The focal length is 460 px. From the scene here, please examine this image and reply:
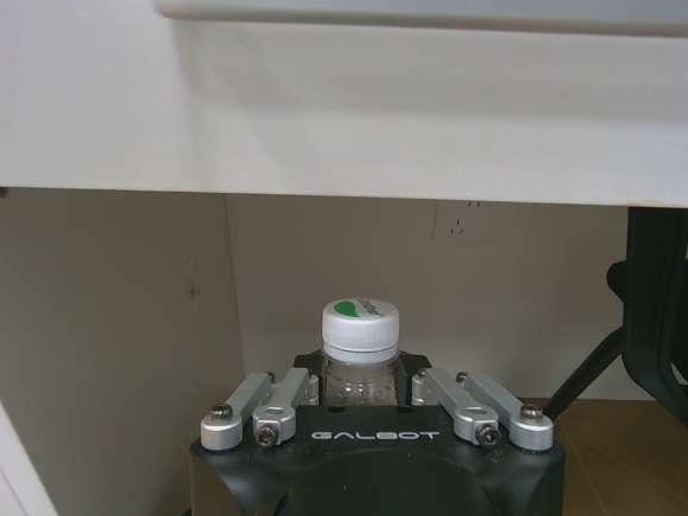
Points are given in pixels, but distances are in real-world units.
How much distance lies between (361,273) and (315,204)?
13.1cm

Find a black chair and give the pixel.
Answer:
(674, 327)

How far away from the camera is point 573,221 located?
2.300ft

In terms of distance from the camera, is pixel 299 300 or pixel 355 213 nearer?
pixel 355 213

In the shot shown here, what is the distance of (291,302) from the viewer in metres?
0.745

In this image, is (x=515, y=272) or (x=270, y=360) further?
(x=270, y=360)

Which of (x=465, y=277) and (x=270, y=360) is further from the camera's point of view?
(x=270, y=360)

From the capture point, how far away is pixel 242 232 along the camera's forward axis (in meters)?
0.689

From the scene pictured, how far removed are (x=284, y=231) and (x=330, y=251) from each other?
76 mm

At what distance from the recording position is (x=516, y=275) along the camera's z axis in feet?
2.419

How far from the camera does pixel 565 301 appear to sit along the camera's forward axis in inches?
29.99

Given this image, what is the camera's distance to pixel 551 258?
0.727m

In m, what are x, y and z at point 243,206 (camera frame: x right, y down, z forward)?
(-0.147, -0.075, 0.676)

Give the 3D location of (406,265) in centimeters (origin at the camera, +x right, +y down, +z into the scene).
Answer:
(9.6, 1.2, 72.0)

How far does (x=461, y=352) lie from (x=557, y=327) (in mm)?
164

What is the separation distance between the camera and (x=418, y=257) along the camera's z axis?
713 millimetres

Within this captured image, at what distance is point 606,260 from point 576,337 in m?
0.145

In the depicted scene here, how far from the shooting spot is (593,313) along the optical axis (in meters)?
0.776

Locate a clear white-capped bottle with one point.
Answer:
[360, 327]
